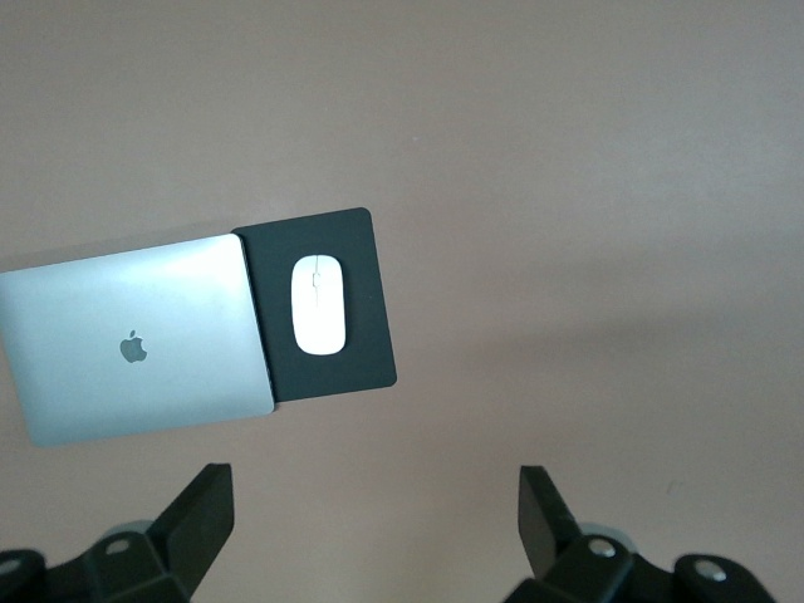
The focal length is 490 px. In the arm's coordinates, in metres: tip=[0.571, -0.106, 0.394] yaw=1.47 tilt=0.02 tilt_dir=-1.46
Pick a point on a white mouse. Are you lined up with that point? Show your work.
White mouse: pixel (317, 282)
Spot straight below the gripper: (405, 328)
Offset right in the image: about -0.096 m
Offset up in the image: about 0.057 m
Image right, in the arm's axes = (cos(yaw), sin(yaw)) = (cos(1.47), sin(1.47)) = (0.101, 0.995)
Image up, in the arm's axes = (-sin(yaw), cos(yaw)) = (-0.995, 0.101)
Move = offset right * image right + offset up * image up = -0.096 * (0.101, 0.995) + 0.057 * (-0.995, 0.101) = (-0.066, -0.090) m
Target = tip + move = (0.571, -0.106) + (-0.066, -0.090) = (0.505, -0.196) m
Distance to move = sqrt((-0.066)^2 + (-0.090)^2) = 0.112 m
Lined up (within 0.02 m)? 0.112 >= 0.02, so no
